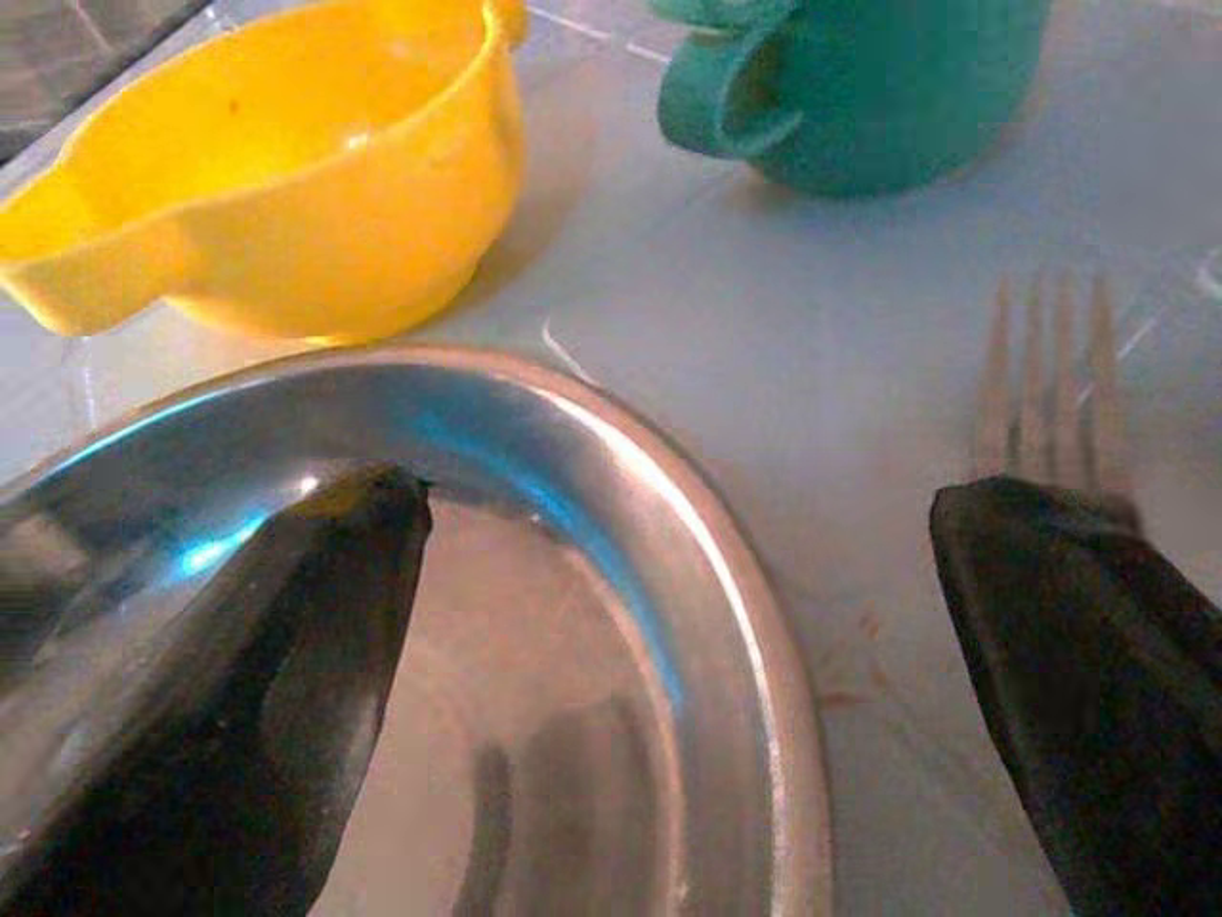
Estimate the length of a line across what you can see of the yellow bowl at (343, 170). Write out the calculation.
True size ≈ 10.8 cm
Endpoints: (46, 170), (520, 170)
Size in pixels = 520 - 46 = 474 px
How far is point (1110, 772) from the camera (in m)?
0.06
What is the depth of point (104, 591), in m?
0.16
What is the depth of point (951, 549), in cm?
9.0
